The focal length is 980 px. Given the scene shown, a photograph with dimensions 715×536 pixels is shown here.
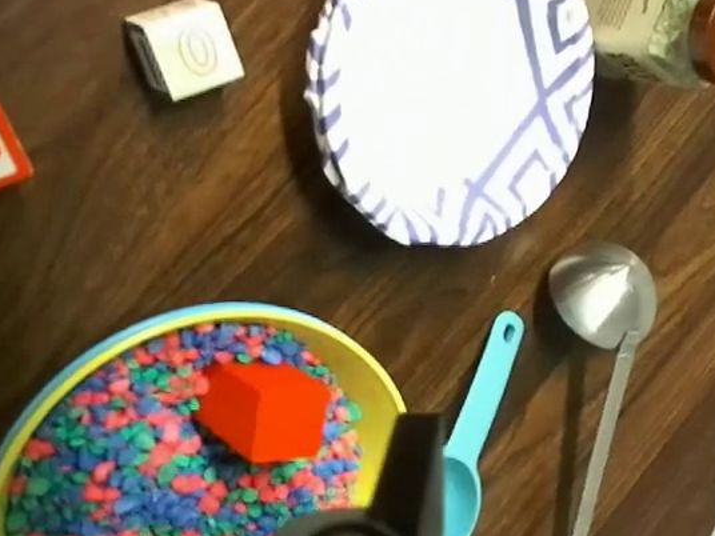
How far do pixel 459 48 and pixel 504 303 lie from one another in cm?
14.0

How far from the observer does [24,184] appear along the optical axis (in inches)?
16.07

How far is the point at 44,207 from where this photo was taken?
1.357 feet

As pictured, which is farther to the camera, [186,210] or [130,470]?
[186,210]

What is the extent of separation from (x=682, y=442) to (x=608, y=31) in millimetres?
301

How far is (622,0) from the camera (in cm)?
46.3

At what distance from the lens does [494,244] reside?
518 mm

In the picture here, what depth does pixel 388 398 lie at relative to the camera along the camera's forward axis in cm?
42.4

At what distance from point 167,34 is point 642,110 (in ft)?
0.908

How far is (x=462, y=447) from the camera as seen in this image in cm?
50.7

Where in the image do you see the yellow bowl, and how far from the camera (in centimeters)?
(370, 379), 42.2 centimeters

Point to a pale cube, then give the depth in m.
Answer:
[186, 50], 0.394 m

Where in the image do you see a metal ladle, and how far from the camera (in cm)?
(604, 299), 51.2 cm

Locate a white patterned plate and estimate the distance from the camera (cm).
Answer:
[446,98], 47.6 cm

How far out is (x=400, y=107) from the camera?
0.465 m

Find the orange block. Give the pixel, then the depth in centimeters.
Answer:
[266,411], 37.2 centimeters

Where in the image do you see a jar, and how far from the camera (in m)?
[651, 24], 0.444 m

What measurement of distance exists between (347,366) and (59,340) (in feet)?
0.385

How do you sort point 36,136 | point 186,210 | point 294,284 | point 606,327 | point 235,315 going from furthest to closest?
1. point 606,327
2. point 294,284
3. point 186,210
4. point 36,136
5. point 235,315

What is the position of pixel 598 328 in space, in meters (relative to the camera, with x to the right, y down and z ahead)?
(0.129, 0.032, 0.512)

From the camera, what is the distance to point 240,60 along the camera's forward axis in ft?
1.332

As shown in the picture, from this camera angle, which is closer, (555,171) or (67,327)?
(67,327)

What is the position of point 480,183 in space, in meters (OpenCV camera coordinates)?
(0.061, -0.042, 0.484)
